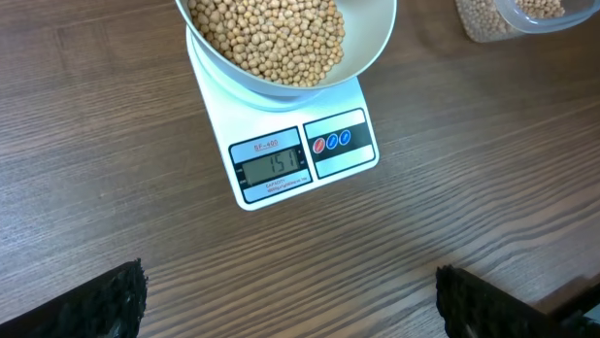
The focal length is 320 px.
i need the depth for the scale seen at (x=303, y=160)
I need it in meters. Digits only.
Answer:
0.300
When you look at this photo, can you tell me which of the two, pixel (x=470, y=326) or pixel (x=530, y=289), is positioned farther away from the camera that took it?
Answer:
pixel (x=530, y=289)
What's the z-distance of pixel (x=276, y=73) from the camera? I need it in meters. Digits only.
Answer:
0.259
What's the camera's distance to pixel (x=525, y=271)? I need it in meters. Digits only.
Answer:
0.383
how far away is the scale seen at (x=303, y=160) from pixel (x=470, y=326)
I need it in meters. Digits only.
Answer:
0.227
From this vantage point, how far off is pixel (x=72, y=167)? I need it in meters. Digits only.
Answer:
0.260
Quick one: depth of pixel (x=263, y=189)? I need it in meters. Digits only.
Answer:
0.288
